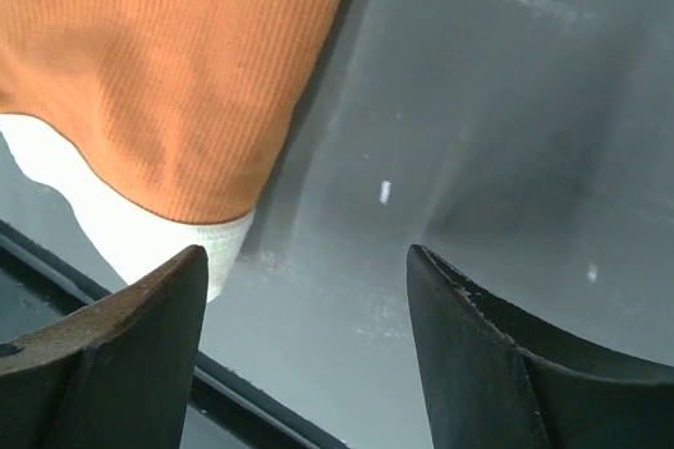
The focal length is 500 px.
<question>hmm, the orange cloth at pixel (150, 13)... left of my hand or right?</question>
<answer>Left.</answer>
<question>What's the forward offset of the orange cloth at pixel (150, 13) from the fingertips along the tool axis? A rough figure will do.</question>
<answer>5 cm.</answer>
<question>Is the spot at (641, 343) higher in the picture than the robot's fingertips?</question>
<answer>No.</answer>
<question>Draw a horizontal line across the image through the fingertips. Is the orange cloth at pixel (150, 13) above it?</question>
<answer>Yes.</answer>
